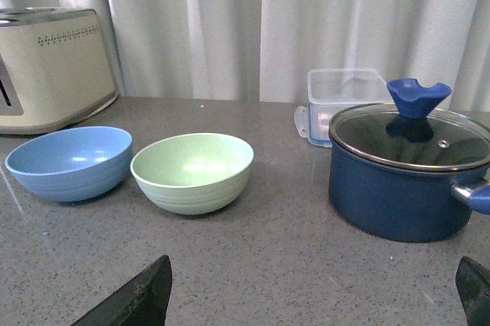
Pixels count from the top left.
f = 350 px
Question: distance gripper fingertips→the green bowl @ column 190, row 174?
Answer: Around 363 millimeters.

Question: In this picture, the blue bowl @ column 68, row 176 is left of the gripper or right?
Answer: Left.

Question: Distance the end effector must still advance to draw level with the blue bowl @ column 68, row 176?
Answer: Around 244 millimeters.

Question: How much farther forward along the approach axis is the blue knob than the fingertips?
Answer: Around 250 millimeters.

Question: Measure the sideways offset of the blue knob from the jaws.
Answer: Right: 120 millimeters.

